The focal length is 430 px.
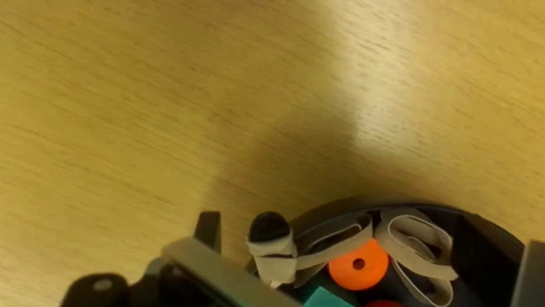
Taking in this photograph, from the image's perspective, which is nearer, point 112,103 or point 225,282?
point 225,282

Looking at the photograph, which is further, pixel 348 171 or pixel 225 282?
pixel 348 171

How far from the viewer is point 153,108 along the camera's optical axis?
9.36 inches

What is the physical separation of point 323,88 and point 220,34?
0.063m

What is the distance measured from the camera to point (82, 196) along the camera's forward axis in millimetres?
246

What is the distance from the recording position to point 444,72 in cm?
24.5

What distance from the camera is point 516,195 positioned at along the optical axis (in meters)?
0.265

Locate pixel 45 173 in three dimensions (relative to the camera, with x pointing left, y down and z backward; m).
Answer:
(0.128, 0.011, -0.242)

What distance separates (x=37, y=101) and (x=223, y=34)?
0.107m

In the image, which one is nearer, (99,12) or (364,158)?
(99,12)

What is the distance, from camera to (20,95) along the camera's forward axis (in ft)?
0.759

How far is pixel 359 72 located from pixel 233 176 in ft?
0.296

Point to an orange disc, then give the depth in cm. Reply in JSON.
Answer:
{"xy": [359, 265], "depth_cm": 24.3}

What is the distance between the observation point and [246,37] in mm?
233

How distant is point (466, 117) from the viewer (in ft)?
0.825

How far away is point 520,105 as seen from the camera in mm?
252

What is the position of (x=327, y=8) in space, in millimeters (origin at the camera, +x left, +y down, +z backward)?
(-29, -76, -233)

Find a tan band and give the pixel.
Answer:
[424,265]

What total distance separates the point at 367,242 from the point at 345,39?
11.0 centimetres

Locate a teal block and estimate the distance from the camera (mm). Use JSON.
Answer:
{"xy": [331, 305], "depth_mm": 235}
